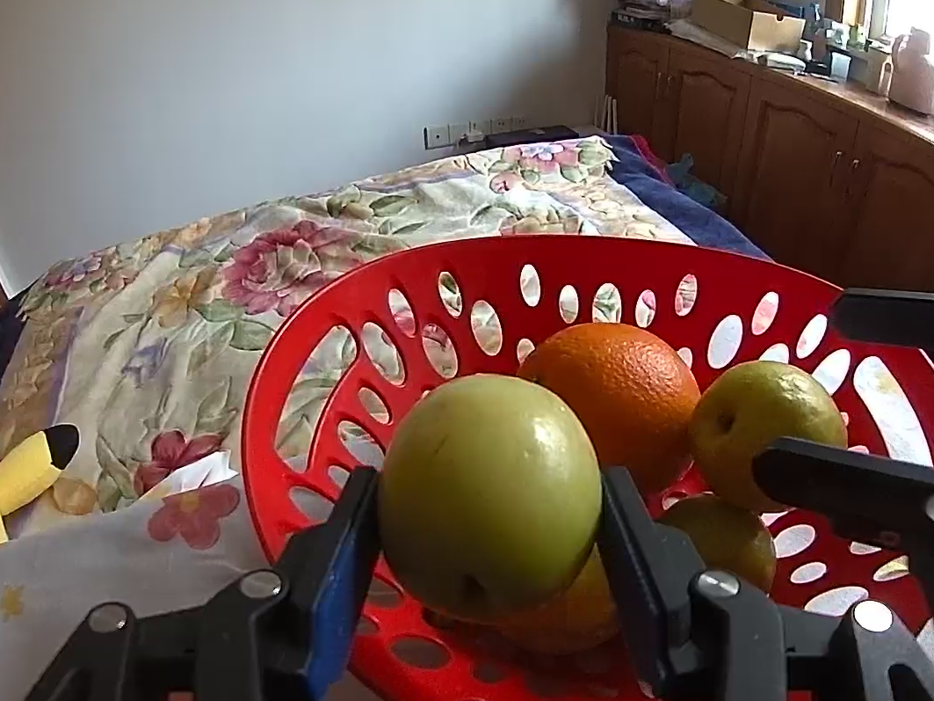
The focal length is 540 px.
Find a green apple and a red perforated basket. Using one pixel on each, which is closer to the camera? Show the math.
Green apple: pixel (488, 482), depth ≈ 9.4 cm
Red perforated basket: pixel (425, 316), depth ≈ 24.1 cm
Depths: 9.4 < 24.1
Closer to the camera: green apple
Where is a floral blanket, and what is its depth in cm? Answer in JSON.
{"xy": [142, 339], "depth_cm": 75.4}
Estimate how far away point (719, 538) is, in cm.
16.8
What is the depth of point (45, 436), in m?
0.467
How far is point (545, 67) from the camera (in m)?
1.846
